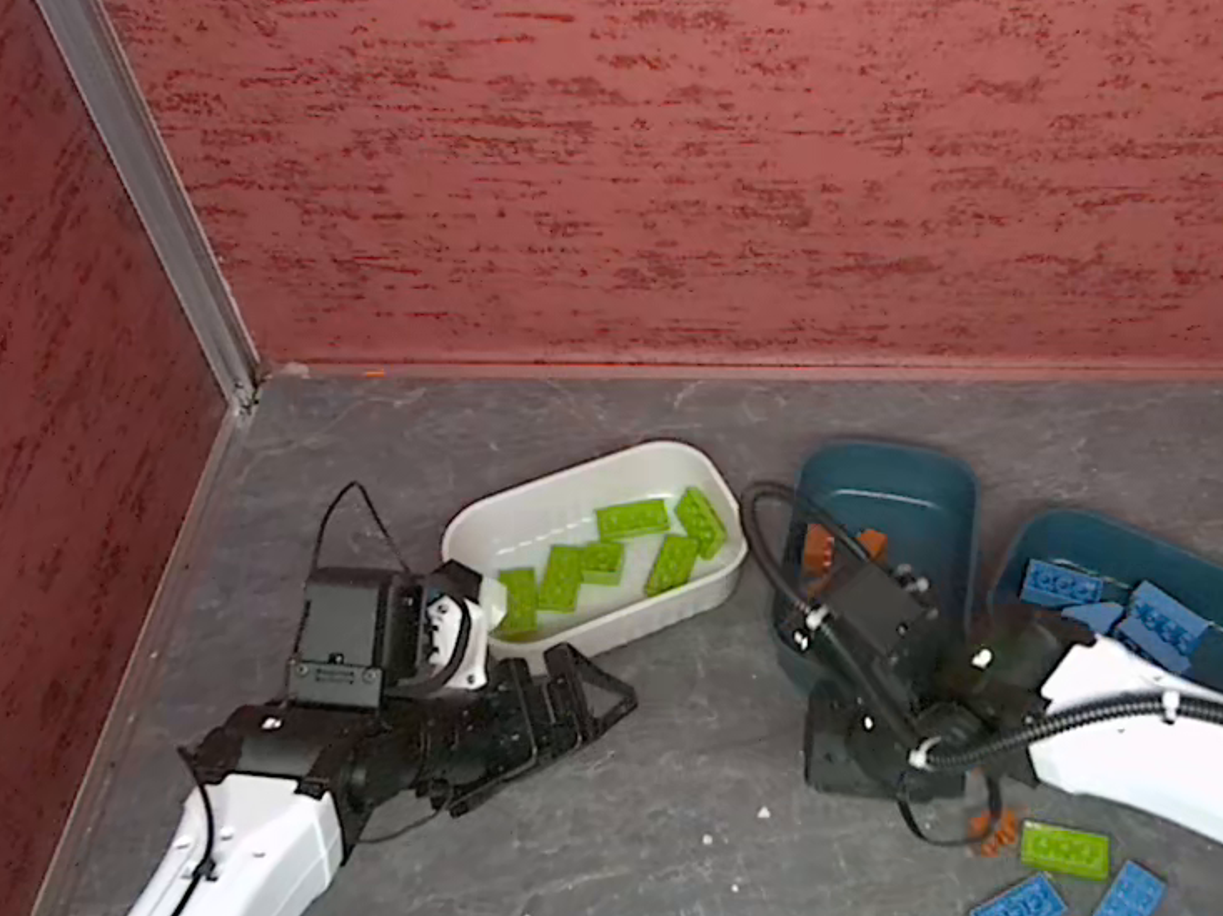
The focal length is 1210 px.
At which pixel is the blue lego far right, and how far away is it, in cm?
(1130, 905), 87.5 cm
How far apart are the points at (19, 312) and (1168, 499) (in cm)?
98.9
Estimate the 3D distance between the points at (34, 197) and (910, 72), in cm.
70.6
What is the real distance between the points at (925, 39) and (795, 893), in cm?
68.4
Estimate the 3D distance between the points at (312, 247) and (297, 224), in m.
0.028
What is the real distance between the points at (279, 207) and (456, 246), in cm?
16.3
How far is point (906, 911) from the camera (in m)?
0.892
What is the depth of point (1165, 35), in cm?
98.8
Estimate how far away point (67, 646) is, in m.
0.985
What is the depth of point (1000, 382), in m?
1.253
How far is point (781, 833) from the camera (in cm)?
92.8
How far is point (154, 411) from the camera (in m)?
1.122
